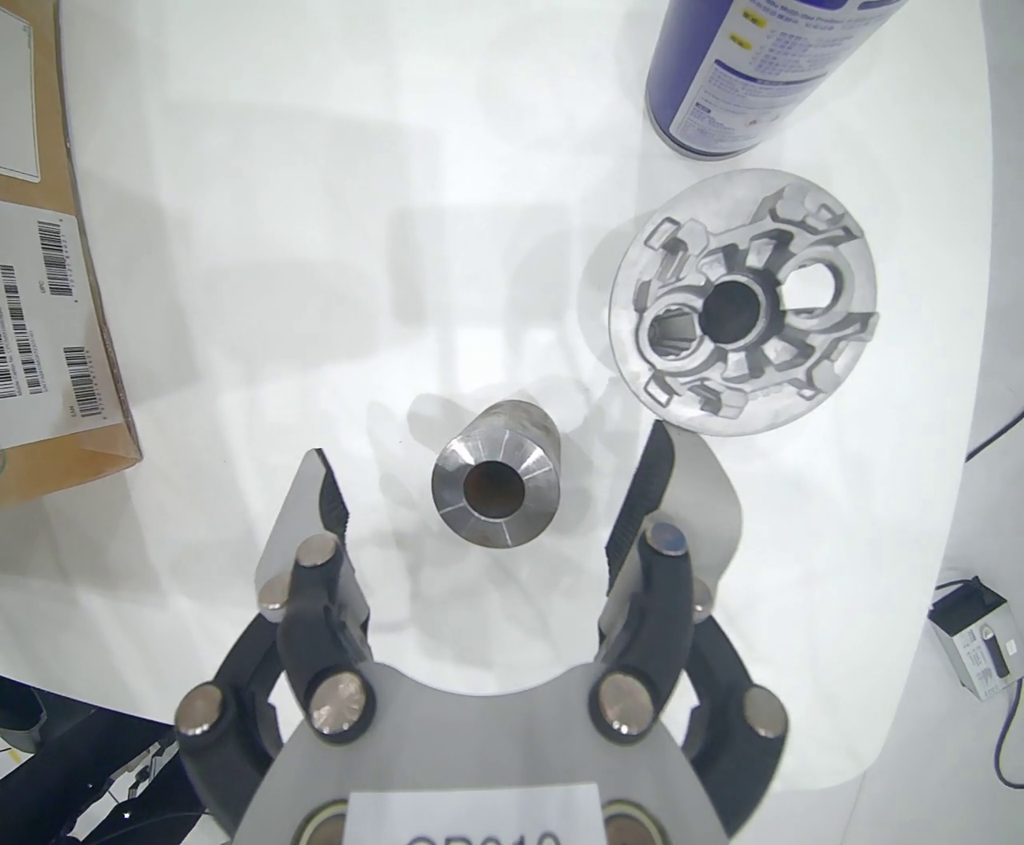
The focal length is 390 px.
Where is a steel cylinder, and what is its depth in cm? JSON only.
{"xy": [495, 480], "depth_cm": 11.5}
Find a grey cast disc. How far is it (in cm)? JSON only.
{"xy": [738, 302], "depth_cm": 8.9}
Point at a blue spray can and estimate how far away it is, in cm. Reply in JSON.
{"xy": [746, 70], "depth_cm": 7.8}
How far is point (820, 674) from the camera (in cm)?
15.9
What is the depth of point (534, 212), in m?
0.136
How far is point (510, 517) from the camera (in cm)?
11.2
